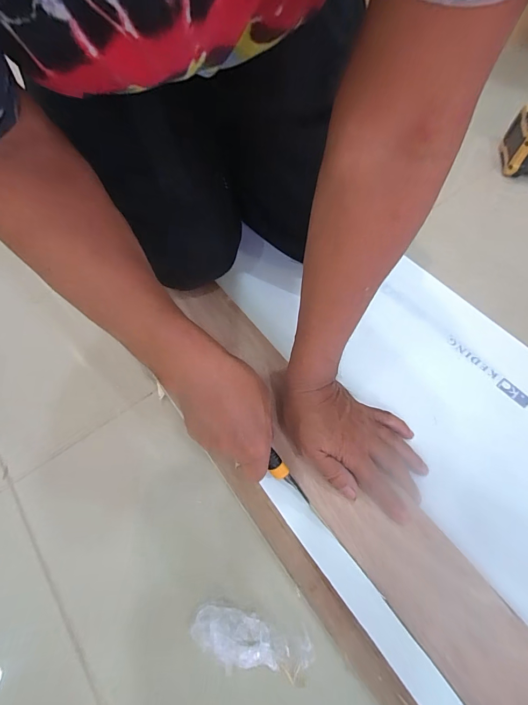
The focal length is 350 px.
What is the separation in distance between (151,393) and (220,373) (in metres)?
0.19

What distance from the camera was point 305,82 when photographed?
401 millimetres

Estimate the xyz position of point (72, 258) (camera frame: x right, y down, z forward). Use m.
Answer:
(-0.131, -0.065, 0.242)

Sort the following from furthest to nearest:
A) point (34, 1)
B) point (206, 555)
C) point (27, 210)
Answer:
point (206, 555) → point (27, 210) → point (34, 1)

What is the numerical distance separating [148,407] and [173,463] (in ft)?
0.25

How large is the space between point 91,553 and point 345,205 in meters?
0.40

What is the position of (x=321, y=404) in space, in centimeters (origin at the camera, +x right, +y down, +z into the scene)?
(5.8, 5.2, 35.6)

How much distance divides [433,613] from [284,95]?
54.0 cm

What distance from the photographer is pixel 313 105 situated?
1.358ft

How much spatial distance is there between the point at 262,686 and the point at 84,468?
10.67 inches

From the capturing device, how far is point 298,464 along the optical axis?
36.5 centimetres

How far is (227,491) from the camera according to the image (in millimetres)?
380

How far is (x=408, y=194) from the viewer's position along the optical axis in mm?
229

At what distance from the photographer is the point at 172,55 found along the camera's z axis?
221 mm

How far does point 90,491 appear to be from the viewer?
0.39 m

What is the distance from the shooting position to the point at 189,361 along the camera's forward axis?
27.8 centimetres

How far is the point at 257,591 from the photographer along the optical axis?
0.34 m

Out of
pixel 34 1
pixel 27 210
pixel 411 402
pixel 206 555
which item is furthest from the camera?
pixel 411 402

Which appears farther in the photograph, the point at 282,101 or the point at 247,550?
the point at 282,101

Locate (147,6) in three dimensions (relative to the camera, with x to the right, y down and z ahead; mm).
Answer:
(-58, -172, 175)

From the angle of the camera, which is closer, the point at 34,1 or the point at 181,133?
the point at 34,1

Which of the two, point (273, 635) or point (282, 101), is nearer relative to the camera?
point (273, 635)

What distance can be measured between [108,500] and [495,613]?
38.1cm
